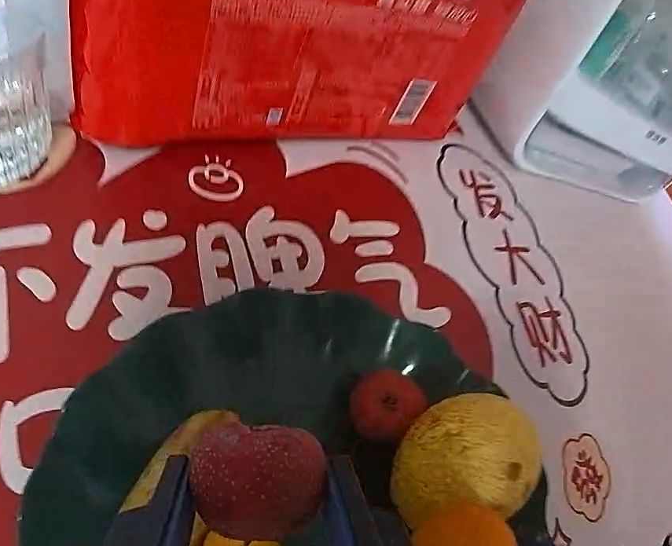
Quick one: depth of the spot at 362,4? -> 9.3 in
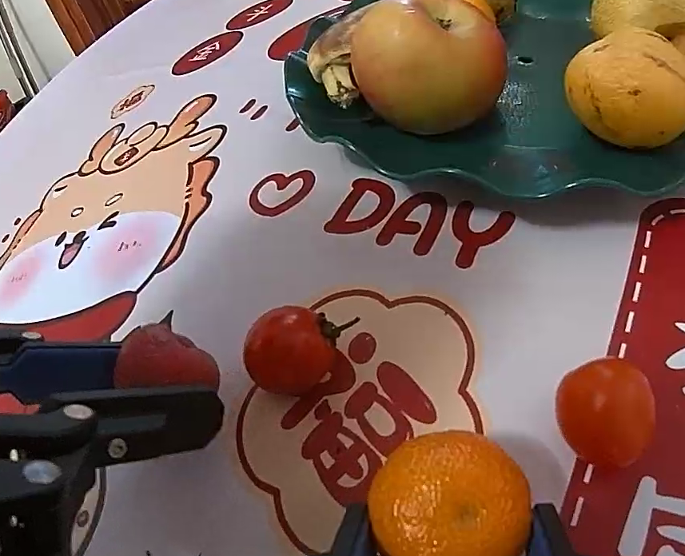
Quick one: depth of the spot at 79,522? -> 5.9 in
